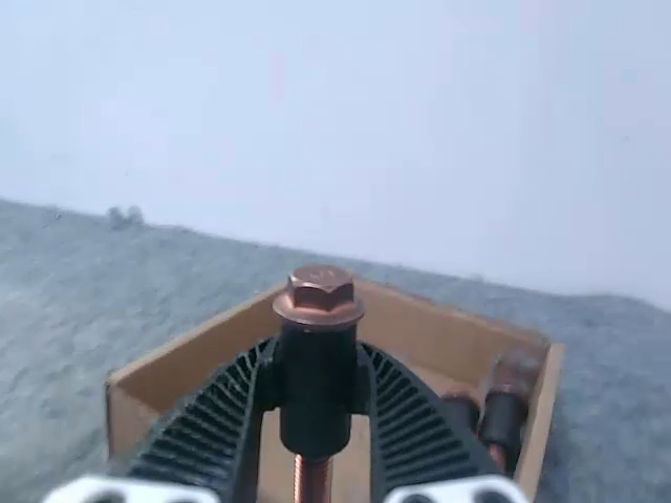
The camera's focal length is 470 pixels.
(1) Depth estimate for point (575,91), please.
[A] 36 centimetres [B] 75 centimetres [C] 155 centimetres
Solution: A
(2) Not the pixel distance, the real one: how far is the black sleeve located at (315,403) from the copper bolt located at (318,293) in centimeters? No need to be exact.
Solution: 3 centimetres.
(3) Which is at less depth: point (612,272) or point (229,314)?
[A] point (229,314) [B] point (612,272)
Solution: A
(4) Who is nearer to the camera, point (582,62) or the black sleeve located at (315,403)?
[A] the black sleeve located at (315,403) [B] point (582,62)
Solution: A
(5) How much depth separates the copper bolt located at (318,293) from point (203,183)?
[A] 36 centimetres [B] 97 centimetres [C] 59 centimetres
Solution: A
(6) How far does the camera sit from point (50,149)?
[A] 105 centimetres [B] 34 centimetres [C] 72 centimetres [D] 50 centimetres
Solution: D
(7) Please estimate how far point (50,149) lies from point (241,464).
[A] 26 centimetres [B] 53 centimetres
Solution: B
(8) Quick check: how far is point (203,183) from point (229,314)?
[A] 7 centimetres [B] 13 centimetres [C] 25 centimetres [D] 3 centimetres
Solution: C
